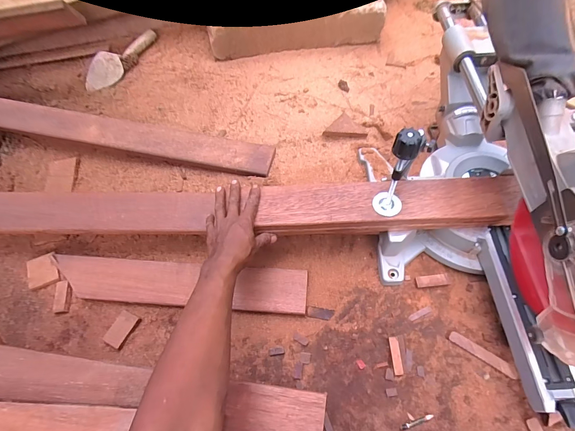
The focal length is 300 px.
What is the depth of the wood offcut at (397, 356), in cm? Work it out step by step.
Edges: (392, 336), (399, 376)
Real size: about 7.5 cm
Apparent size = sqrt((399 - 392)^2 + (376 - 336)^2) = 41 px
Distance = focal length * real size / apparent size = 300 * 7.5 / 41 = 54.9 cm
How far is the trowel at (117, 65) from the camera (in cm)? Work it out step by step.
Edges: (87, 72), (155, 41)
Real size: about 22.9 cm
Apparent size = sqrt((155 - 87)^2 + (72 - 41)^2) = 75 px
Distance = focal length * real size / apparent size = 300 * 22.9 / 75 = 91.6 cm
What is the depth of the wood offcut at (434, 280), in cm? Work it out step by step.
Edges: (415, 282), (448, 279)
Real size: about 6.7 cm
Apparent size = sqrt((448 - 415)^2 + (282 - 279)^2) = 33 px
Distance = focal length * real size / apparent size = 300 * 6.7 / 33 = 60.9 cm
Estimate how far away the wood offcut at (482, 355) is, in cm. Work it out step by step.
Edges: (449, 333), (517, 376)
Real size: about 14.5 cm
Apparent size = sqrt((517 - 449)^2 + (376 - 333)^2) = 80 px
Distance = focal length * real size / apparent size = 300 * 14.5 / 80 = 54.4 cm
